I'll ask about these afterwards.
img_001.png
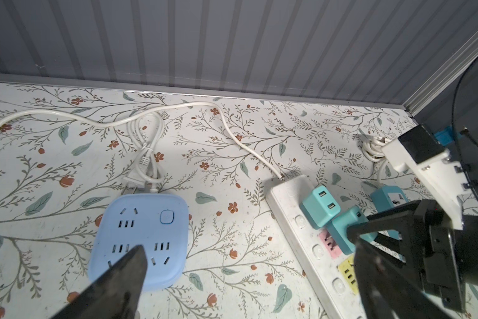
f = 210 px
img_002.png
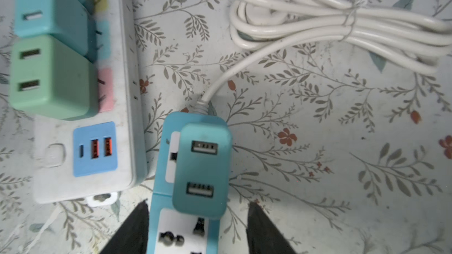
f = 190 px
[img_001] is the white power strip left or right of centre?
Right
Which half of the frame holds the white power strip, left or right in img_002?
Left
